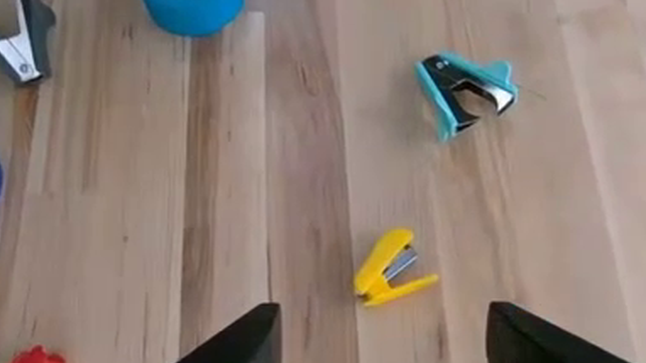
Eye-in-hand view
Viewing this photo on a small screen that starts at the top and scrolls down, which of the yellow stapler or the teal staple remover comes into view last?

The yellow stapler.

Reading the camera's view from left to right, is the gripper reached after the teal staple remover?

No.

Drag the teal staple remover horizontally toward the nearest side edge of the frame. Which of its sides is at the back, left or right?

Left.

